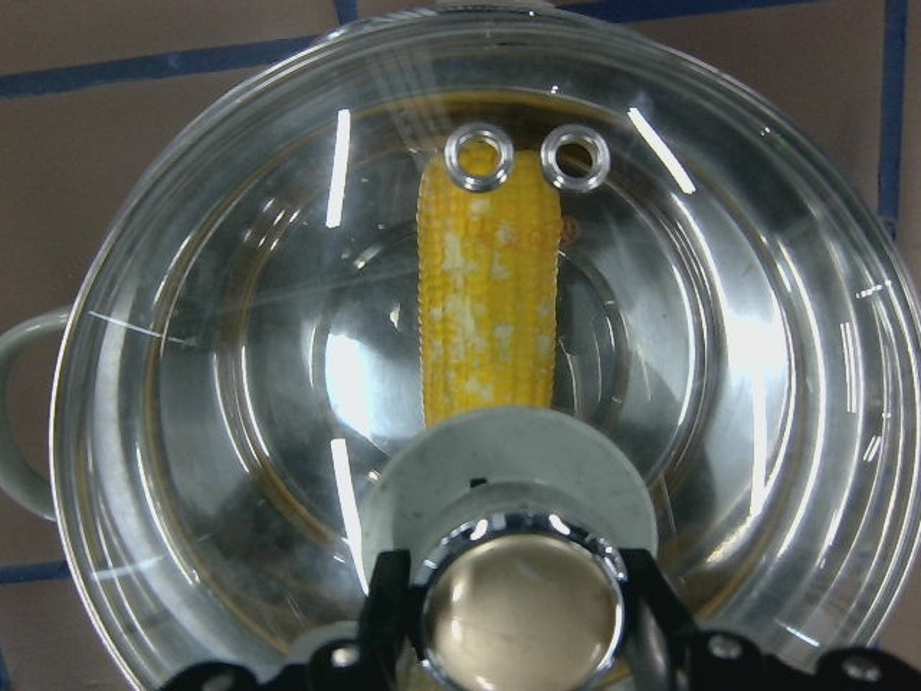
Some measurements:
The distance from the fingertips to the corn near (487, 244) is 107 millimeters.
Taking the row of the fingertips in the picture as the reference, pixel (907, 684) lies below it.
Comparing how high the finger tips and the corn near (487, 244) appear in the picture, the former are lower.
